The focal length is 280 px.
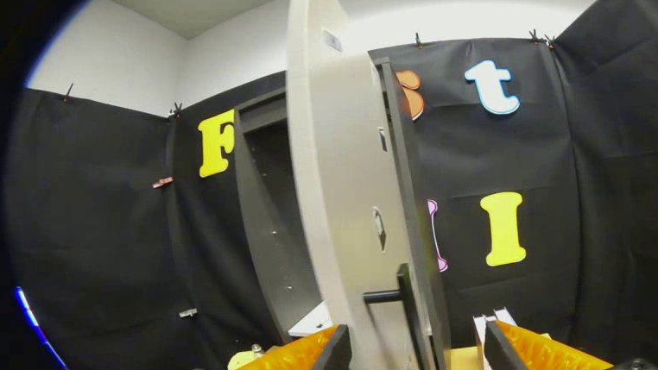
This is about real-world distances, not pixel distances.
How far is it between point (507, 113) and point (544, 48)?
41.7 centimetres

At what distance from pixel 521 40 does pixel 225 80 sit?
4.244 feet

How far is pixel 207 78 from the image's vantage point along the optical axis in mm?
1238

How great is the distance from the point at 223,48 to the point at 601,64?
163.3 cm

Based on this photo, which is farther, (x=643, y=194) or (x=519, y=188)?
(x=519, y=188)

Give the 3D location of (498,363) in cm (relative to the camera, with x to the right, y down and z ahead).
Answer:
(7.0, 9.5, 8.7)

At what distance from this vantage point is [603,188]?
58.0cm

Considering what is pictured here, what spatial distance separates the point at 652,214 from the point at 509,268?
0.537 meters

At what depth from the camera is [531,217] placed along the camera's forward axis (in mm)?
759

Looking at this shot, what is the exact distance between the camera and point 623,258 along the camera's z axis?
1.553 feet

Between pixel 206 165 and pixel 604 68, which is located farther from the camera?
pixel 206 165

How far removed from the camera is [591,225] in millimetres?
627

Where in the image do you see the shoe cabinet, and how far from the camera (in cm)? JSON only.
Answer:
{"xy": [272, 230], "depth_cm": 68.0}

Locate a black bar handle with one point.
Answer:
(410,325)

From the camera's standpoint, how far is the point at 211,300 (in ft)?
3.536

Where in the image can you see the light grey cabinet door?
(337, 213)

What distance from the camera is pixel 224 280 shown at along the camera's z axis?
41.81 inches

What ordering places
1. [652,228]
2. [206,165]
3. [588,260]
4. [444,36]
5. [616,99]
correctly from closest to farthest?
[652,228], [616,99], [588,260], [444,36], [206,165]

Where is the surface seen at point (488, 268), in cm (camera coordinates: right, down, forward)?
(52.1, 32.5, 79.9)

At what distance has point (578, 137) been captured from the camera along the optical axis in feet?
2.233
